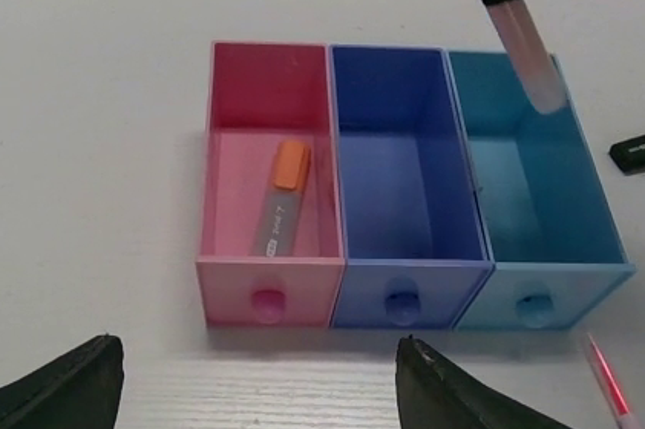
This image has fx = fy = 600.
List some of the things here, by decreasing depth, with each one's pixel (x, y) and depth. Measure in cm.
- pink plastic bin: [261, 95], 41.3 cm
- blue plastic bin: [415, 252], 38.8 cm
- blue plastic bin: [553, 242], 37.9 cm

